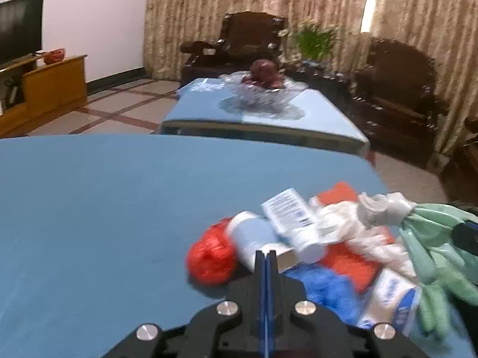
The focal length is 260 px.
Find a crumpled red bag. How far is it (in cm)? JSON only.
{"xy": [212, 258], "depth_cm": 24.3}
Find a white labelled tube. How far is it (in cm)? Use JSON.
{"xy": [293, 215], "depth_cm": 29.3}
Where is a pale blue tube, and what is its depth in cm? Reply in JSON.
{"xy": [252, 236], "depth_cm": 25.5}
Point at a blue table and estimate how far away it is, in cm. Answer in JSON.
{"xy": [56, 215], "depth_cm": 29.3}
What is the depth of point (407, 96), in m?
2.086
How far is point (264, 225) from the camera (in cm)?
27.4
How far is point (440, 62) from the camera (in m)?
1.938
